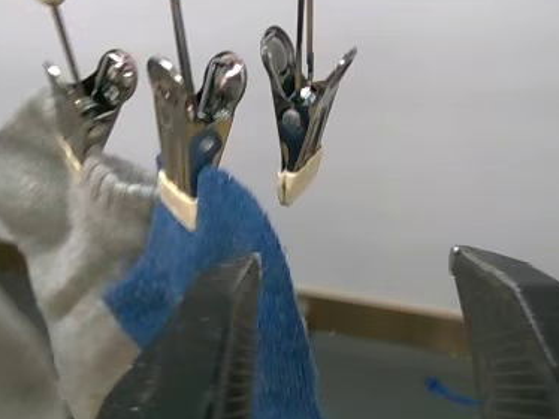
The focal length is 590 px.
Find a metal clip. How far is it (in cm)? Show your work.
Pixel: (193, 118)
Endpoints: (155, 100), (231, 126)
Apparent size = sqrt((231 - 155)^2 + (126 - 100)^2) = 80 px
Physical size ≈ 2.7 cm
Depth = focal length * physical size / apparent size = 590 * 2.7 / 80 = 19.9 cm
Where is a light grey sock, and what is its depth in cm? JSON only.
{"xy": [76, 223], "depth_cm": 25.1}
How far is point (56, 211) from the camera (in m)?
0.254
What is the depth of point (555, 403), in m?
0.065
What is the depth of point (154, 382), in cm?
6.7
